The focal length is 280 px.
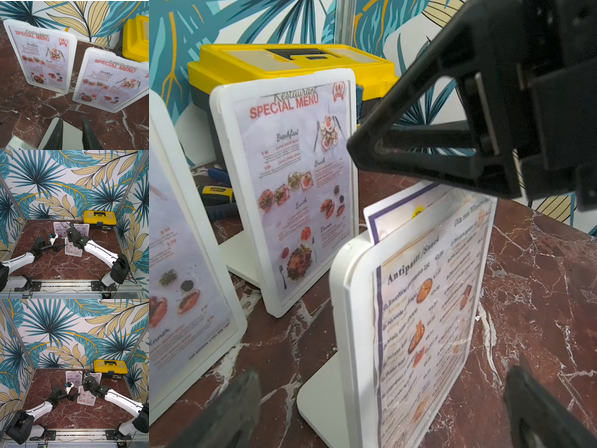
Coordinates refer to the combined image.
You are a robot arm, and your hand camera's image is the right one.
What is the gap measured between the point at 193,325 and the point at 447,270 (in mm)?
219

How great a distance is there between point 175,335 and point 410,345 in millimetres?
197

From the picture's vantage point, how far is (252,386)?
9.0cm

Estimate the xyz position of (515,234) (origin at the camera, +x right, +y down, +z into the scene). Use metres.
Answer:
(0.273, 0.018, 0.524)

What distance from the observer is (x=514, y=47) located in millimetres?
82

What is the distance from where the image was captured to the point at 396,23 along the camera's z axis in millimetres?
646

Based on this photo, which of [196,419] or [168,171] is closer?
[196,419]

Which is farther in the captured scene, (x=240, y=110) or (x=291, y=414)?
(x=291, y=414)

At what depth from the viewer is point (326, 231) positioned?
352 mm

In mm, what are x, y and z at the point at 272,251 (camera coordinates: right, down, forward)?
(-98, 26, 278)

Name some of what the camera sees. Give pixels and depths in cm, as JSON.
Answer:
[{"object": "menu", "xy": [415, 208], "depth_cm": 12.7}]

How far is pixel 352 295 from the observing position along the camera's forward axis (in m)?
0.106

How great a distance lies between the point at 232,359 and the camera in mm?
277

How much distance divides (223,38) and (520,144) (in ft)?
1.865

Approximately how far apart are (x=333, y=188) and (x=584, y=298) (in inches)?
16.46

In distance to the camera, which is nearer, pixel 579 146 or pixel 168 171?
pixel 579 146

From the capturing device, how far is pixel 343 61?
1.630ft

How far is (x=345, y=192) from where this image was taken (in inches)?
14.43
